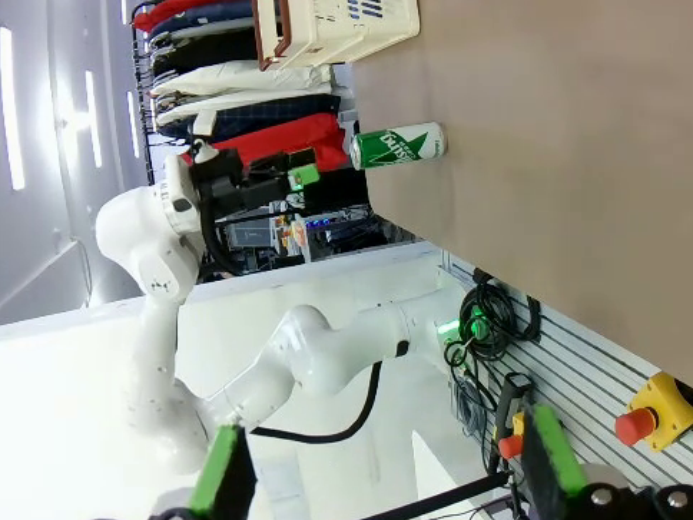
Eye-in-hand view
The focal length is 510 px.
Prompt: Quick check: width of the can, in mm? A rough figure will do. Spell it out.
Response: Fifty-one millimetres.

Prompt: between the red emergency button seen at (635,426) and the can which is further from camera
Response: The can.

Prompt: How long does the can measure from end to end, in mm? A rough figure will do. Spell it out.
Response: One hundred thirty-nine millimetres.

